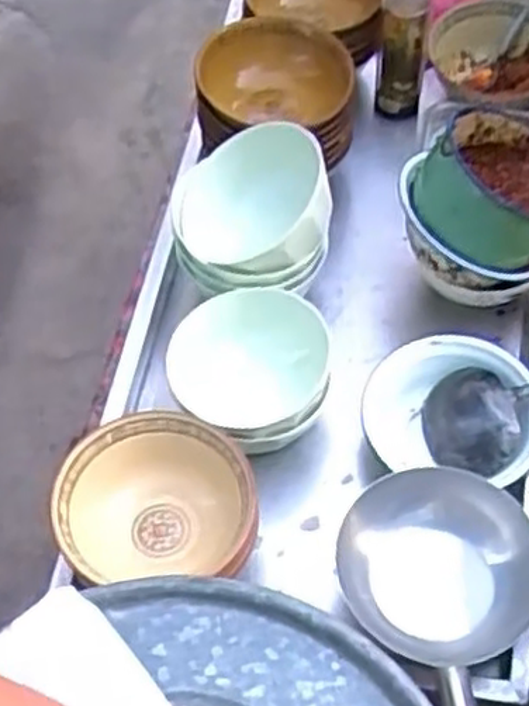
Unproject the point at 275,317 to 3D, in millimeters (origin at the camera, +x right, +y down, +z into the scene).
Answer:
(13, -36, 1042)

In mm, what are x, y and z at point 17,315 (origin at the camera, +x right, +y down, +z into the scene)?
(-412, -55, 1604)

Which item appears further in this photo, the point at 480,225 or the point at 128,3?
the point at 128,3

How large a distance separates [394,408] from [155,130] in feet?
3.066

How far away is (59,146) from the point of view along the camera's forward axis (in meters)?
1.792

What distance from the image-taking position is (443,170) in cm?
101.2

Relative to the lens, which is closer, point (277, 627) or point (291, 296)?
point (277, 627)

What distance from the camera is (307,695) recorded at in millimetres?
638

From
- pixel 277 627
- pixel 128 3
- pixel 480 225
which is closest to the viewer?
pixel 277 627

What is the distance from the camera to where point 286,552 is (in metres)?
0.989

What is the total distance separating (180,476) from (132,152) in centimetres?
98.1

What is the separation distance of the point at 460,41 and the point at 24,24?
97.2cm

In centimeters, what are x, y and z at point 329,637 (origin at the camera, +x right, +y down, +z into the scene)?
(4.7, 20.6, 64.8)

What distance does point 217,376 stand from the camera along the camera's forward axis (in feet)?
3.538

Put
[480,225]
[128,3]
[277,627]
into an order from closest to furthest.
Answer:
[277,627], [480,225], [128,3]

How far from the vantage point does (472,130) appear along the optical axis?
3.515ft

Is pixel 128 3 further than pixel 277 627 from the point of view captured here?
Yes

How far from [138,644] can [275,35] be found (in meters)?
0.775

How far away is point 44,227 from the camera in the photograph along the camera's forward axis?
1.744m

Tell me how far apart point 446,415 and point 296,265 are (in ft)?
0.761

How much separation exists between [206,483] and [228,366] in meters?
0.198

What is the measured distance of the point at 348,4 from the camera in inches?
51.83

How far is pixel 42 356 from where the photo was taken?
154.5 centimetres
